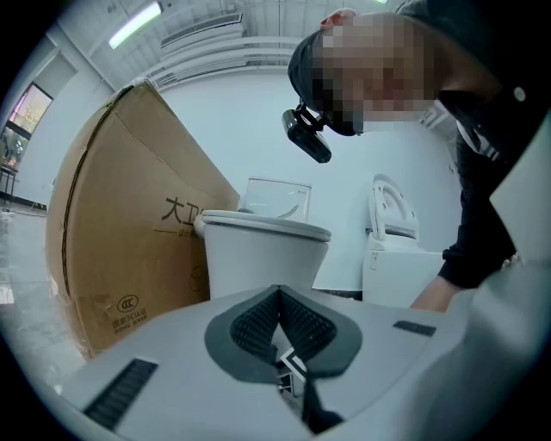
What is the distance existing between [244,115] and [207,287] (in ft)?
4.601

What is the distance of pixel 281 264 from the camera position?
0.220 m

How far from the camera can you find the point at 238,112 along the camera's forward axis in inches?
40.65

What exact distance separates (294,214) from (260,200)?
190mm

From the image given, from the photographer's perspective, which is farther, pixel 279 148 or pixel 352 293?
pixel 279 148

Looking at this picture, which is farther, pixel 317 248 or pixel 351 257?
pixel 351 257

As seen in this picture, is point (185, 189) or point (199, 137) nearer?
point (185, 189)

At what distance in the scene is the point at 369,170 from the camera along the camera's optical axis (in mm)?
924

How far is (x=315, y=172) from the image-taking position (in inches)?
36.33

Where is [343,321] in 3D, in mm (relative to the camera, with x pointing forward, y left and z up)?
(56, -37, -55)

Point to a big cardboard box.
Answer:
[130, 241]

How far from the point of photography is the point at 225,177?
3.035ft

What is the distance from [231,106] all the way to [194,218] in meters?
1.349

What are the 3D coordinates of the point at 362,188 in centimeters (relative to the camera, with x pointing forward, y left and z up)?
(90.3, -68.1, 26.2)

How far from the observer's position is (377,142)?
38.31 inches

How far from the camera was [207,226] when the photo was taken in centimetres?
25.0

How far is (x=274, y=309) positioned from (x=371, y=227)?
1052 millimetres

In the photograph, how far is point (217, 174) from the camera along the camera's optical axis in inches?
20.78
